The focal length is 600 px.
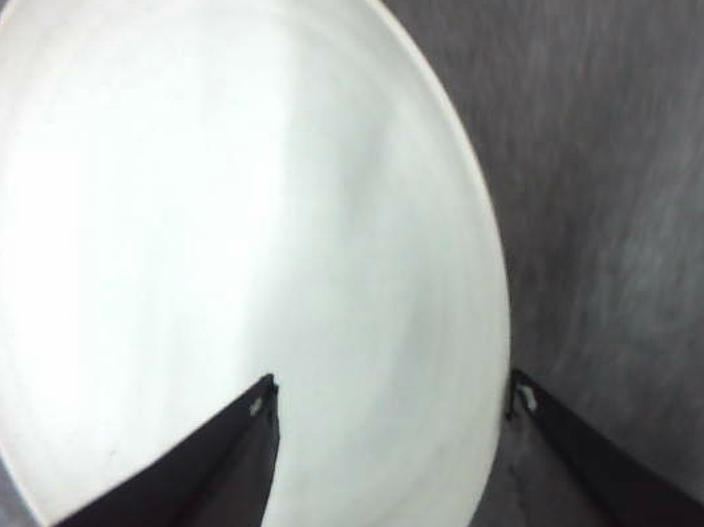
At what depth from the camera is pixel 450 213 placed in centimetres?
14.8

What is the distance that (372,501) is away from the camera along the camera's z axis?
17.1 cm

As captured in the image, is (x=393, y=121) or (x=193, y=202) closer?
(x=393, y=121)

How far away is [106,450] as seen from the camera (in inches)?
8.90

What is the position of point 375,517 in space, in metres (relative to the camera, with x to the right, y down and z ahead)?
(0.007, 0.071, 0.170)

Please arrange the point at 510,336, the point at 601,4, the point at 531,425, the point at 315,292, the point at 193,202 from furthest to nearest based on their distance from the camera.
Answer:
the point at 193,202, the point at 315,292, the point at 510,336, the point at 601,4, the point at 531,425

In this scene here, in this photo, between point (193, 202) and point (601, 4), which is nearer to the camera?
point (601, 4)

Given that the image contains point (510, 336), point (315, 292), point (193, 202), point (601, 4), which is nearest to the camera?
point (601, 4)

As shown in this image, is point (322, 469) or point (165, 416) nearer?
point (322, 469)

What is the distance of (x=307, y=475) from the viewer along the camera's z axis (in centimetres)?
18.4

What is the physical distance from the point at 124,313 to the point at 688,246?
0.18 metres

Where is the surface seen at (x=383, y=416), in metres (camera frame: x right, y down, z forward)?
(0.009, 0.042, 0.167)

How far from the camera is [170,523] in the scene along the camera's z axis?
78 mm

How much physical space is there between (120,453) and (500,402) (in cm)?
15.0

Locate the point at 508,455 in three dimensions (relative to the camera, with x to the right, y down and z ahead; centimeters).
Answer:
(4.0, 4.9, 15.2)

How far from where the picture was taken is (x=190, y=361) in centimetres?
20.6

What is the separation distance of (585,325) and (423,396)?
4.6cm

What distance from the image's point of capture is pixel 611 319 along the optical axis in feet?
0.44

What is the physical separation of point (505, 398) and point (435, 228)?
0.155 ft

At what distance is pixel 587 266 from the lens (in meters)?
0.14

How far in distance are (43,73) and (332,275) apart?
12.1cm

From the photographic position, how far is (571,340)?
14.0cm
